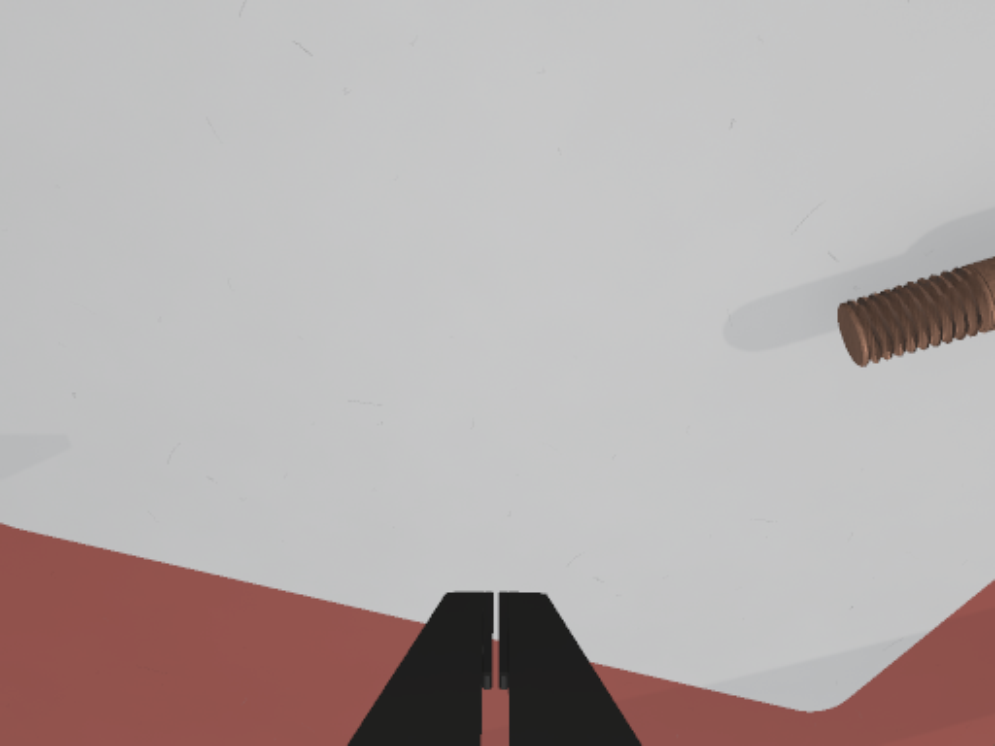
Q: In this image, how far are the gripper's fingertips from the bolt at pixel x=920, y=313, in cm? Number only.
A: 14.1
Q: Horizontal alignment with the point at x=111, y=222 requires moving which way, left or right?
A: left
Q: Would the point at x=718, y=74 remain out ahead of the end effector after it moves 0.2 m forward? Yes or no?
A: No.
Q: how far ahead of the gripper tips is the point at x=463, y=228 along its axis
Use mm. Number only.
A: 101
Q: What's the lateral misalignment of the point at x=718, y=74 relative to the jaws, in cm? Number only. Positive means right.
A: 5.5
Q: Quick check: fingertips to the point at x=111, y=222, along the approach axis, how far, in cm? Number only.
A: 10.1
